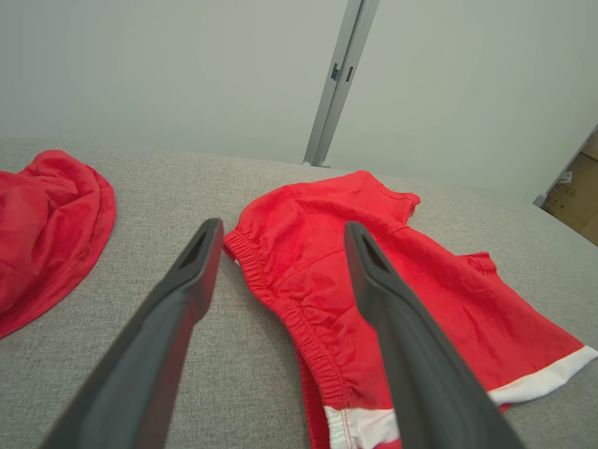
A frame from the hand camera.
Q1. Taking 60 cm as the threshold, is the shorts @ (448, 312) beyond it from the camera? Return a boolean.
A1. false

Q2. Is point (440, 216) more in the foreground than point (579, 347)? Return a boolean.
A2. false

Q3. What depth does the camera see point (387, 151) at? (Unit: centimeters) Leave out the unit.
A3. 86.3

